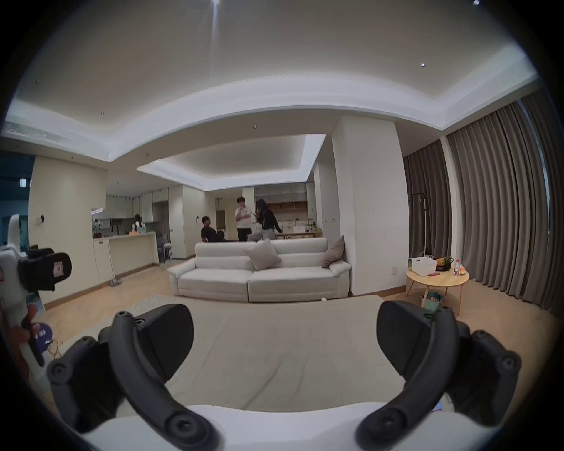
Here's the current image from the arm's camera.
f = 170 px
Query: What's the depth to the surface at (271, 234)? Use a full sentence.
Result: Measured from the camera, the surface at (271, 234) is 389.7 cm away.
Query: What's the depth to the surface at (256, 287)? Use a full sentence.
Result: Measured from the camera, the surface at (256, 287) is 202.5 cm away.
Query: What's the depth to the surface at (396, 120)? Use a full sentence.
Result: Measured from the camera, the surface at (396, 120) is 166.3 cm away.
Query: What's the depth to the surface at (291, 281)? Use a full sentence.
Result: Measured from the camera, the surface at (291, 281) is 198.3 cm away.
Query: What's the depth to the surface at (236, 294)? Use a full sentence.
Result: Measured from the camera, the surface at (236, 294) is 205.5 cm away.
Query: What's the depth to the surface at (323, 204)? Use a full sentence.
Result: Measured from the camera, the surface at (323, 204) is 381.9 cm away.
